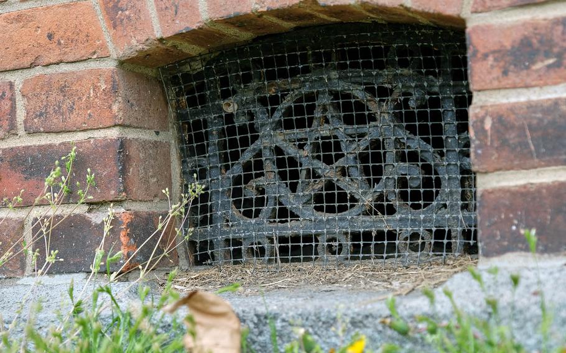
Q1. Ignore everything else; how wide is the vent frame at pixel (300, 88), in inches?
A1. 11.6 inches

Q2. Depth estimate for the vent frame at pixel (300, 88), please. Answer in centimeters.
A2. 99.8 centimeters

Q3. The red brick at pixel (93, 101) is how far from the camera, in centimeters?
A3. 96.5 centimeters

